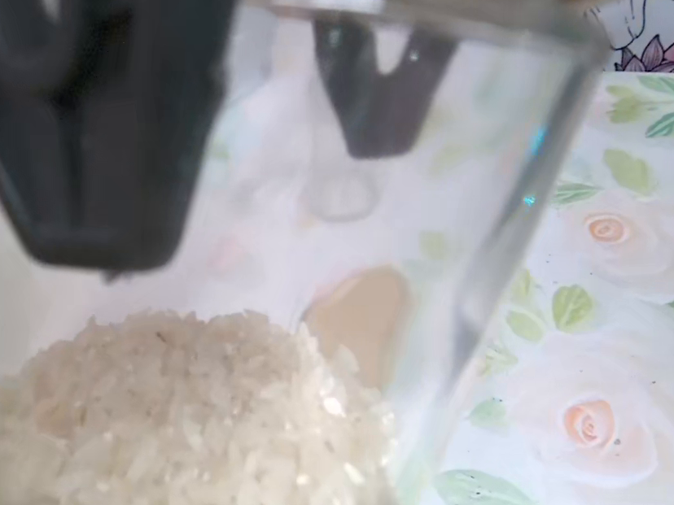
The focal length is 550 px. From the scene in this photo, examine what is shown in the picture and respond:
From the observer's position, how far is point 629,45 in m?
0.617

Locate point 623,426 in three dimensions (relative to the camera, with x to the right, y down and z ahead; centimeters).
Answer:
(14.7, 9.0, 33.6)

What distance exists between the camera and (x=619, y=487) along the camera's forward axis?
1.023 ft

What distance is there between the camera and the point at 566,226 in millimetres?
444

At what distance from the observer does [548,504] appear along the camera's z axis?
0.304m

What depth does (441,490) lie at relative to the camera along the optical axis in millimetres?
307

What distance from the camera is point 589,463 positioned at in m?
0.321

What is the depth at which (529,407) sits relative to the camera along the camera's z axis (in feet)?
1.125

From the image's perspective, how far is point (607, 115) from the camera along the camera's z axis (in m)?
0.531

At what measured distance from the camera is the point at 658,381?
1.167ft

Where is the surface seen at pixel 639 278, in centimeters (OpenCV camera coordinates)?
(18.3, 1.9, 41.0)
